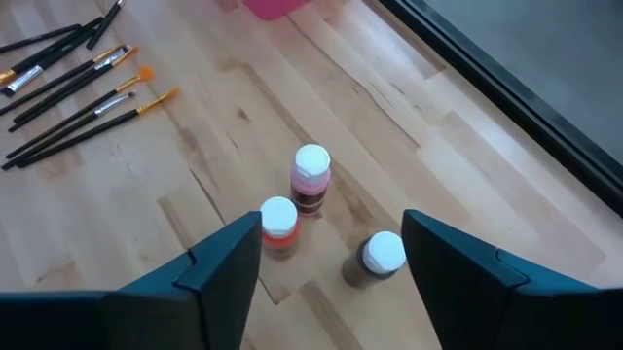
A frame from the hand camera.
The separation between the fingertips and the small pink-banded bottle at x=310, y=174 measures 13.1 cm.
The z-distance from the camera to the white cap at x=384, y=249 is 21.7 cm.
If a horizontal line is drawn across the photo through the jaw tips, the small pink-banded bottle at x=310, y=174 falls above it.
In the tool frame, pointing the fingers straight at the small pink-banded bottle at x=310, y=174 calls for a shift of 1.1 cm left and 3.0 cm down.
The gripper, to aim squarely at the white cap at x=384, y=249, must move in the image down.
